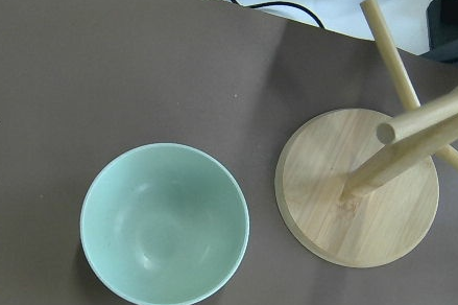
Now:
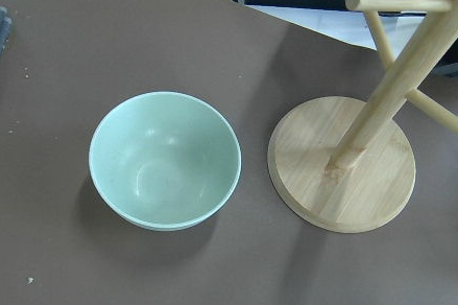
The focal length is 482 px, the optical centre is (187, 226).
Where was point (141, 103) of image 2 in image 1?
[132, 160]
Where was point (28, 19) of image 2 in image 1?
out of view
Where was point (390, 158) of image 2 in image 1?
[411, 177]
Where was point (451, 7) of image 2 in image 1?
out of view
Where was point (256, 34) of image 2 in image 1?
[249, 39]
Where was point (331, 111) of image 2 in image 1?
[342, 128]
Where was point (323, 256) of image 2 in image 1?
[344, 297]
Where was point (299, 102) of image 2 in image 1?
[305, 119]
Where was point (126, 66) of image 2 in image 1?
[107, 97]
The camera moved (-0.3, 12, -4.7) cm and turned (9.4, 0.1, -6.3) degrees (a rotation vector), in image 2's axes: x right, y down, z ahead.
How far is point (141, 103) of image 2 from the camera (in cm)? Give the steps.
Match in image 1: (132, 160)
Lens distortion: small
Without the rotation = (132, 160) rotated by (-9.4, -0.1, 6.3) degrees = (135, 234)
Shift in y = 234 - 103 = 131 px
Pixels from centre = 234 - 226 = 8 px
Depth = (focal length * move down - pixels from centre * move ahead) / shift = (482 * 12 - 8 * (-4.7)) / 131 = (5784 - (-37.6)) / 131 = 5821.6 / 131 = 44.4 cm
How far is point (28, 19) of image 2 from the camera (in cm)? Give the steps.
Match in image 1: out of view, so can't triangulate
Depth by eye: about 53.7 cm
